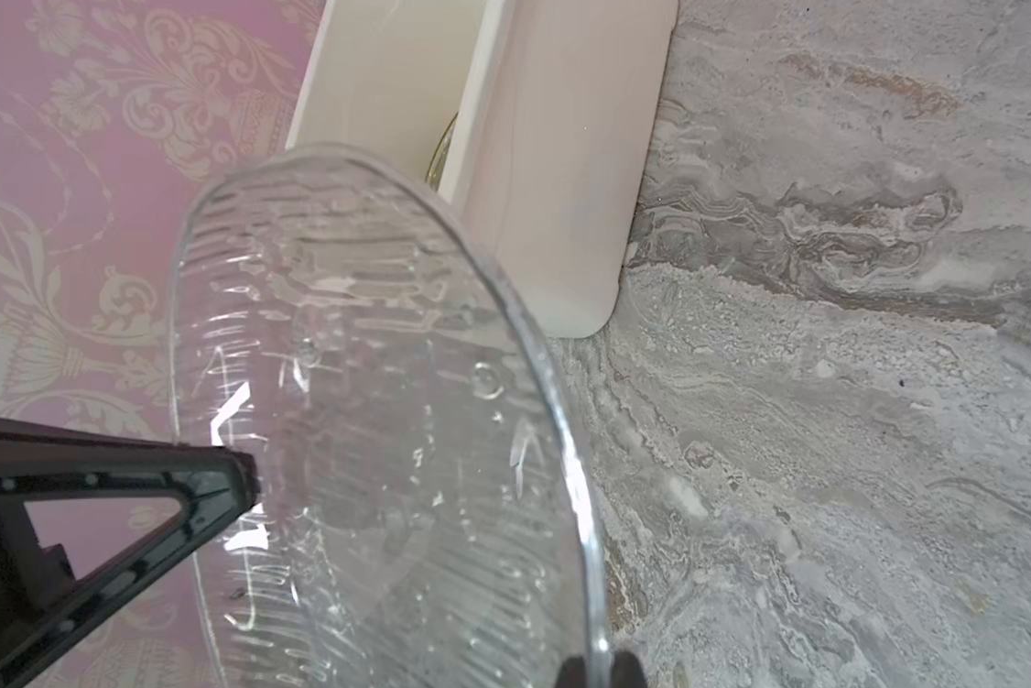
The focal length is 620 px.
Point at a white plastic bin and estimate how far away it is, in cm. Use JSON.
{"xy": [501, 2], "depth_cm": 33.1}
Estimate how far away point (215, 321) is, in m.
0.147
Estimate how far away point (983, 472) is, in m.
0.300
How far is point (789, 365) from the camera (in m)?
0.372
